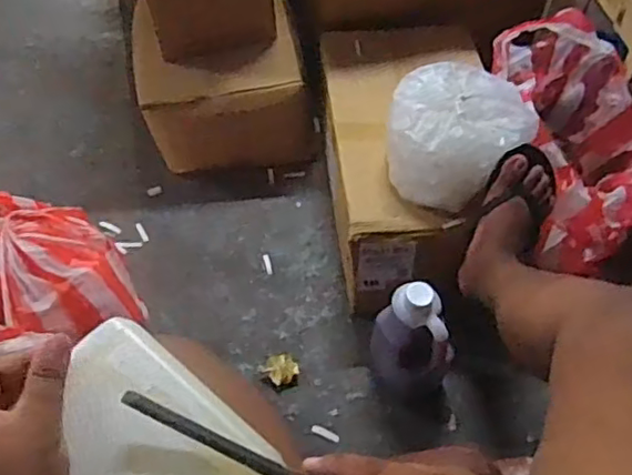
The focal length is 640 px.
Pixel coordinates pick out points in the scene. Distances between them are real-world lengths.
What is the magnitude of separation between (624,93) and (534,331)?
624 mm

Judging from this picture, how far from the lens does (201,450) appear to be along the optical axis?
420 millimetres

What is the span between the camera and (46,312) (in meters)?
0.865

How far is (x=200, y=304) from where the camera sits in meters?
1.243

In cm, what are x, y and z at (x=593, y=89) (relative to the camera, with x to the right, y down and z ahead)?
(52.7, -28.1, 122.1)

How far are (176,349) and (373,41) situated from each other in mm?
952

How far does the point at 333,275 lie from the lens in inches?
50.46

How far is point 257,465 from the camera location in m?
0.423

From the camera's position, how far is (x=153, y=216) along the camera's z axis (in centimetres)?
137.0

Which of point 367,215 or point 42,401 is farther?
point 367,215

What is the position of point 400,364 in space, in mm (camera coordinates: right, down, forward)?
(142, 213, 1080)

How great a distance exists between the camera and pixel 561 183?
1.068 m

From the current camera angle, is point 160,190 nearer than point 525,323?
No

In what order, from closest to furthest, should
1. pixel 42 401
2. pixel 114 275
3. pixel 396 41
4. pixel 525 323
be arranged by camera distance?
pixel 42 401
pixel 525 323
pixel 114 275
pixel 396 41

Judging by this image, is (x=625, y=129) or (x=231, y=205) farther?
(x=231, y=205)

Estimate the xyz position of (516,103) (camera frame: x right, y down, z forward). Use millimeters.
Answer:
(341, -228, 1097)

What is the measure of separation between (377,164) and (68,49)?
3.180 ft

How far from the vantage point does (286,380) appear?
1140 mm

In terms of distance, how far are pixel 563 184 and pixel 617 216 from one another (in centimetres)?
12.3

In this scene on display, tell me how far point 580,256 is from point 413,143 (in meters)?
0.406

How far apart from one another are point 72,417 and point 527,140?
890mm

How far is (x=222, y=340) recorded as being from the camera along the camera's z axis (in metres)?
1.205

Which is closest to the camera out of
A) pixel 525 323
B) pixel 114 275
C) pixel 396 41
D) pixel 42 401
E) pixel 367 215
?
pixel 42 401
